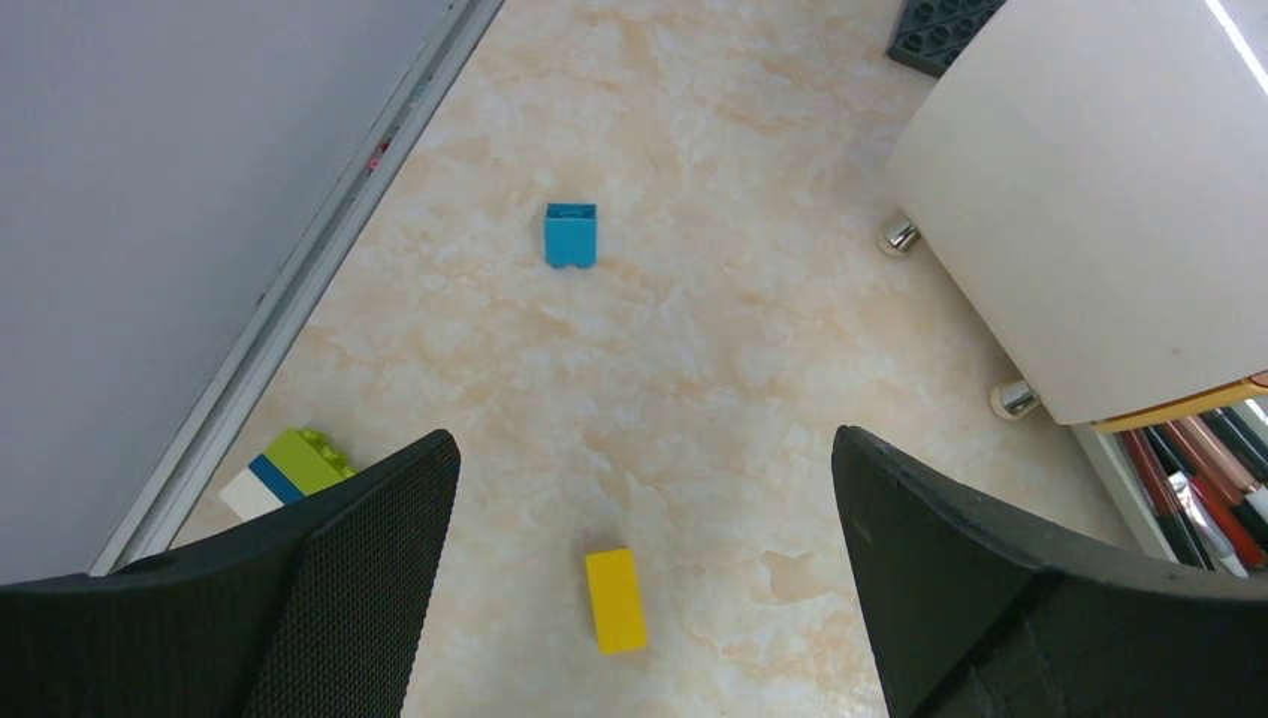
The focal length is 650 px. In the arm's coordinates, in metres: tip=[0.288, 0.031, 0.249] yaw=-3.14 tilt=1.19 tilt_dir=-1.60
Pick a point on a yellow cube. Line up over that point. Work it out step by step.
Yellow cube: at (609, 564)
Where the gripper would land: (610, 522)
Gap right in the image ≈ -0.001 m
Gap up in the image ≈ -0.024 m
Image right, in the arm's axes = (cos(yaw), sin(yaw)) = (cos(-3.14), sin(-3.14)) = (-1.000, -0.002)
Image up, in the arm's axes = (-sin(yaw), cos(yaw)) = (0.002, -1.000)
Move = gap right · image right + gap up · image up = -0.001 · (-1.000, -0.002) + (-0.024) · (0.002, -1.000) = (0.001, 0.024) m
Goal = tip + move = (0.288, 0.031) + (0.001, 0.024) = (0.289, 0.055) m
Distance to move = √(0.001² + 0.024²) = 0.024 m
Lined up already (within 0.02 m)? 0.024 ≥ 0.02, so no
